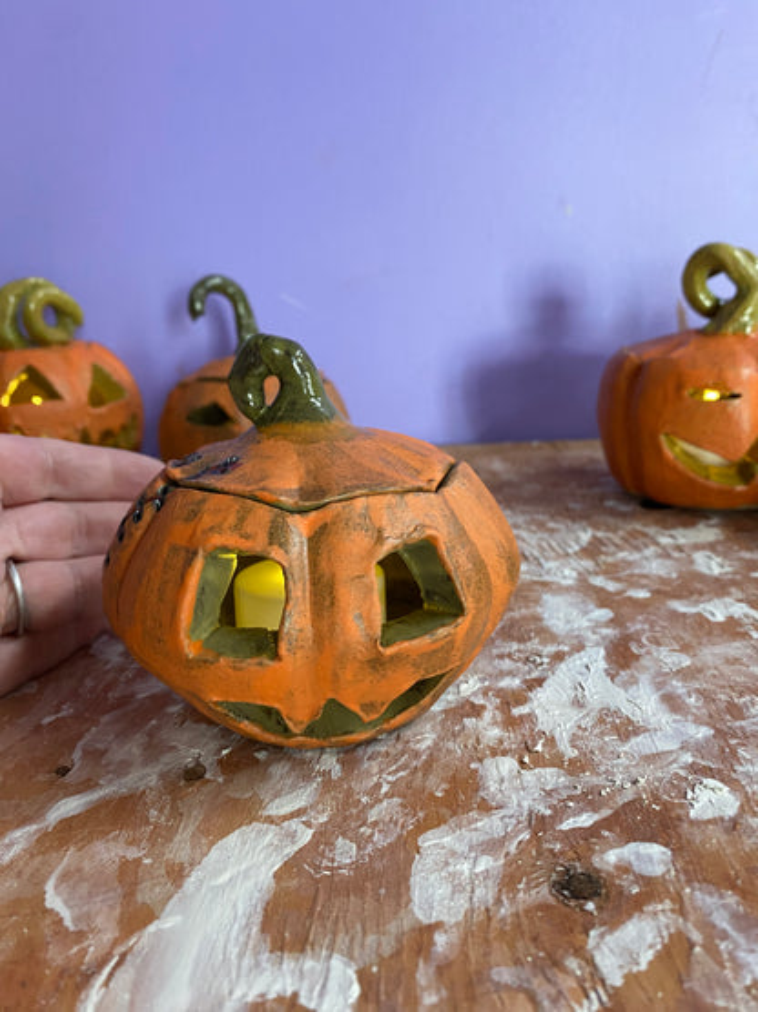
- camera-to-triangular eye cutout @ (418, 593) distance: 13.6 inches
- the triangular eye cutout @ (418, 593) est. width: 0.8 inches
- the carved mouth @ (328, 715) max extent: 2.4 inches
- grip width for the pumpkin with green stem in background @ (210, 383): 3.2 inches
- longest side of the pumpkin lid @ (305, 440): 2.9 inches
- the orange pumpkin @ (330, 555) real width: 4.2 inches
- which nearer the pumpkin with green stem in background @ (210, 383) or the pumpkin lid @ (305, 440): the pumpkin lid
